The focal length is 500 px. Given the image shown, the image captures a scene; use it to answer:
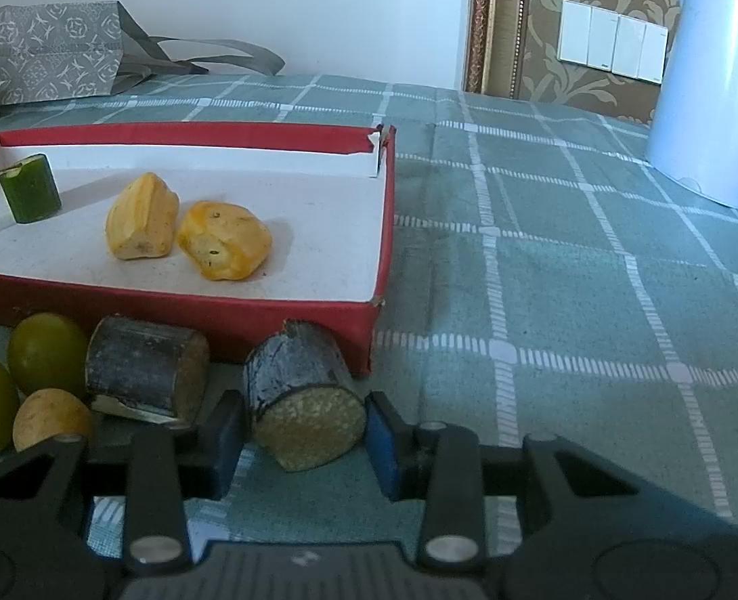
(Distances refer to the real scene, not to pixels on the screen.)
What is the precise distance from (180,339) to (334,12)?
2.373 ft

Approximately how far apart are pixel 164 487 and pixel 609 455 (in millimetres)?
159

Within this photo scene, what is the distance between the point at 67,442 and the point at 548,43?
739 mm

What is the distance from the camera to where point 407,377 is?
19.5 cm

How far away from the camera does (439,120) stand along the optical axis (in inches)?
18.83

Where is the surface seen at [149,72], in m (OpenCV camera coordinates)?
(-0.285, -0.304, 0.575)

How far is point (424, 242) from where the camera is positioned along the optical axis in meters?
0.279

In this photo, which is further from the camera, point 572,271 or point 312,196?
point 312,196

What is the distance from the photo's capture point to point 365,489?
0.152 metres

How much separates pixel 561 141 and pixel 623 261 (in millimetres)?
231

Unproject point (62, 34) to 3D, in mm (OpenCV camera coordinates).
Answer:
(-356, -319, 460)

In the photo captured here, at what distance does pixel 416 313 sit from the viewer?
0.227 m

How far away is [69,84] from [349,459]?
56.3cm

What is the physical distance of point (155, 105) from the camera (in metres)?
0.482

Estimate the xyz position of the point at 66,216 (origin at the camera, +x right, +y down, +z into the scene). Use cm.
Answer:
(-18.7, -5.2, 27.1)

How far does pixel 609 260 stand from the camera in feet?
0.932

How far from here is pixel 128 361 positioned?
0.479ft

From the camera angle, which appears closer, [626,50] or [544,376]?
[544,376]

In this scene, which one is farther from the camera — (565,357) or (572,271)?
(572,271)

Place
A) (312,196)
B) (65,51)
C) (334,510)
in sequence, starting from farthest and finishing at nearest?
(65,51)
(312,196)
(334,510)

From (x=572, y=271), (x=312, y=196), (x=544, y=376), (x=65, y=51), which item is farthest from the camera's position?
(x=65, y=51)

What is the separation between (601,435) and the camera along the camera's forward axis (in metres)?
0.176

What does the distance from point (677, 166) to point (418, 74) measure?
1.527ft
